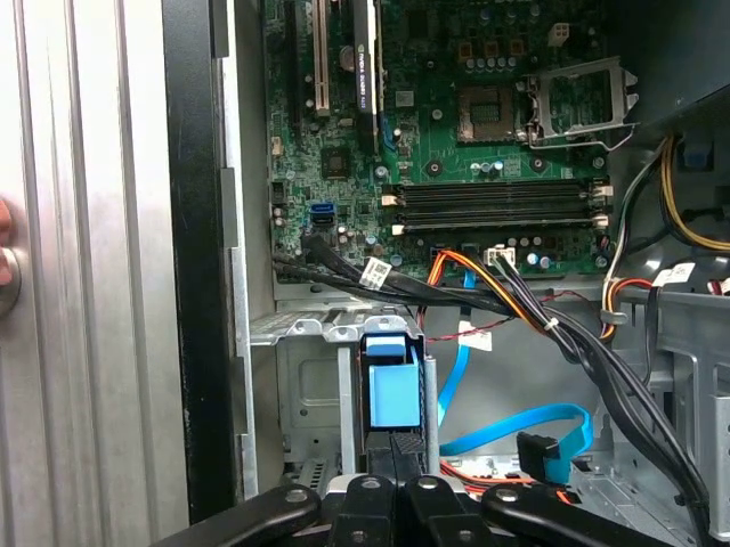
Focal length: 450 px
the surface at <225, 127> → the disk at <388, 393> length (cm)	12.9
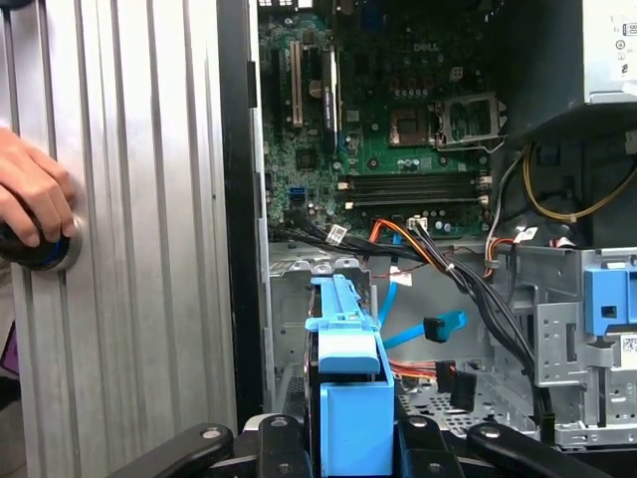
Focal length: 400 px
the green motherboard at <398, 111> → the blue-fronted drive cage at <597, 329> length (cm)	27.1
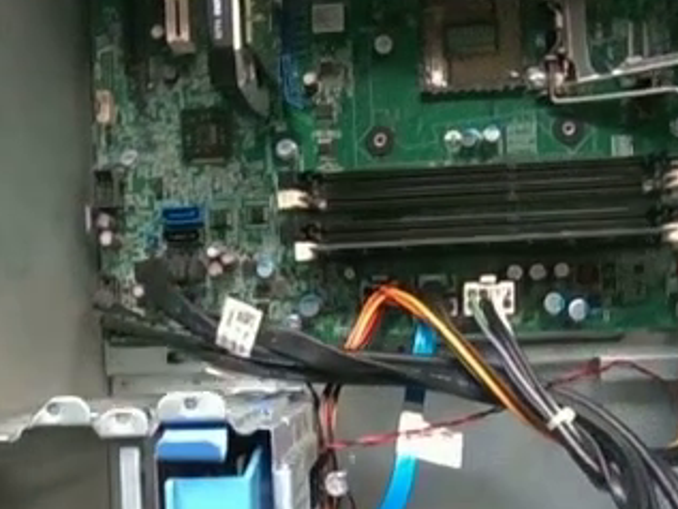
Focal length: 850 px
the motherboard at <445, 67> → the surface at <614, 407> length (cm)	15.4
